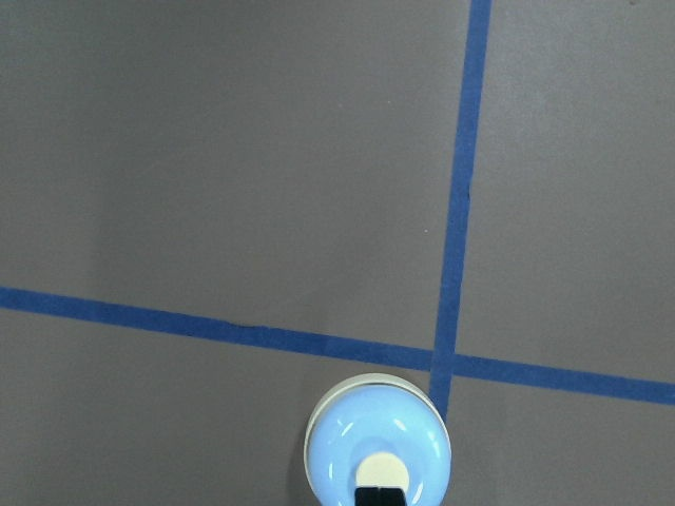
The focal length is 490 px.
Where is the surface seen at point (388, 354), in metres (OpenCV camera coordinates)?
(0.024, 0.048, 0.226)

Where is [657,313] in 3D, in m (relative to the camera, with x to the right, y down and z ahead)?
(0.149, 0.029, 0.226)

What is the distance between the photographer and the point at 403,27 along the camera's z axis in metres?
0.23

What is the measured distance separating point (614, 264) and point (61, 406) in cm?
26.6

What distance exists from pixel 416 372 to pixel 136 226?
0.485 feet

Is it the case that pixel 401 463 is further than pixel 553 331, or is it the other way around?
pixel 553 331

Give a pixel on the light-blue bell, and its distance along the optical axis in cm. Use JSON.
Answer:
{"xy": [378, 449], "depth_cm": 18.5}

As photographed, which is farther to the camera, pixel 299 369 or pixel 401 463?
pixel 299 369

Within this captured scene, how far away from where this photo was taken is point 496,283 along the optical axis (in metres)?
0.23

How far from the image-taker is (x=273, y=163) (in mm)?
231

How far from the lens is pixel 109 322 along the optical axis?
22.7 centimetres

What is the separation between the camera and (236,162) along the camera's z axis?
0.23 m

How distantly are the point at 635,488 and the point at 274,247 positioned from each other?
0.20 meters

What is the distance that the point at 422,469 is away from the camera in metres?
0.19

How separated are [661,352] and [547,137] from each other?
0.371ft

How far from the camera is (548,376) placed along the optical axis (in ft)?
0.74

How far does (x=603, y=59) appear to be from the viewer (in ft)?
0.76
